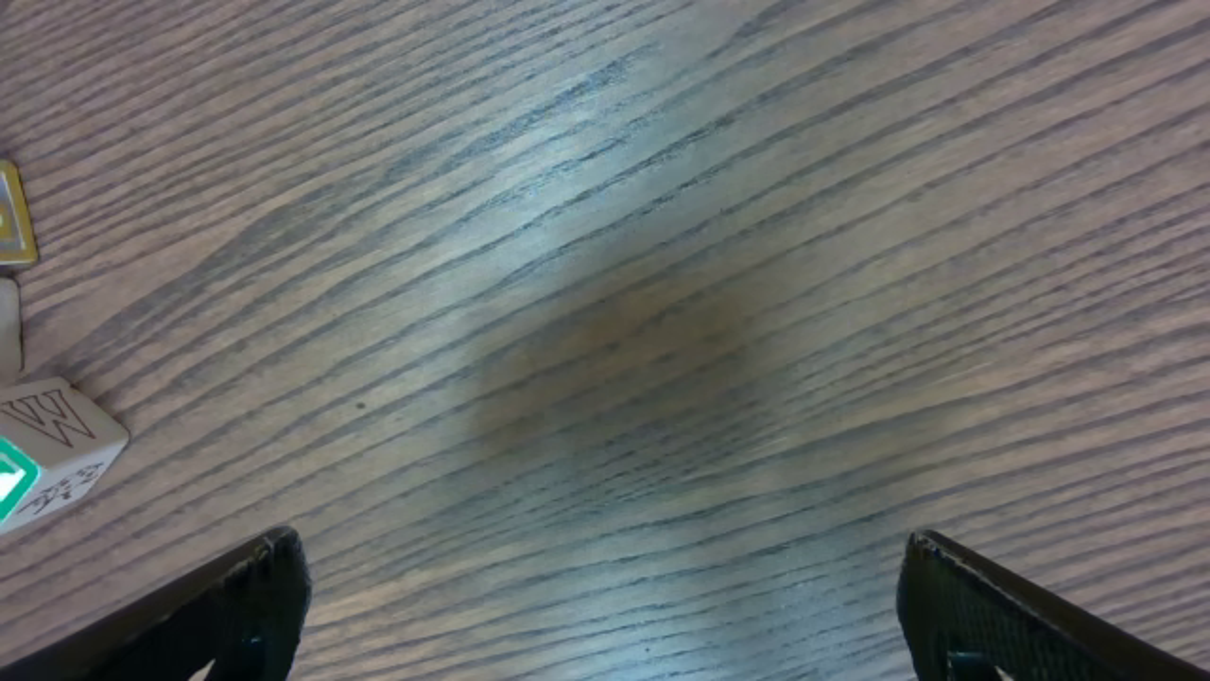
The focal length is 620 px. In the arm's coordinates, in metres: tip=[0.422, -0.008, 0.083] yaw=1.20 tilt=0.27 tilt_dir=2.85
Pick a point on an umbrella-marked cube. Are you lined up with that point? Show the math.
Umbrella-marked cube: pixel (65, 441)
Where the gripper would land: (607, 404)
Gap right in the picture ≈ -0.158 m
Gap up in the picture ≈ -0.010 m
Picture right, in the arm's axes = (cos(yaw), sin(yaw)) = (cos(1.20), sin(1.20)) = (0.362, 0.932)
Picture up, in the arm's axes = (-sin(yaw), cos(yaw)) = (-0.932, 0.362)
Move = gap right × picture right + gap up × picture up = -0.158 × (0.362, 0.932) + (-0.010) × (-0.932, 0.362) = (-0.048, -0.151) m
New position = tip + move = (0.422, -0.008) + (-0.048, -0.151) = (0.374, -0.159) m
Distance to move = √((-0.048)² + (-0.151)²) = 0.158 m
Lined up (within 0.02 m)? 0.158 ≥ 0.02, so no
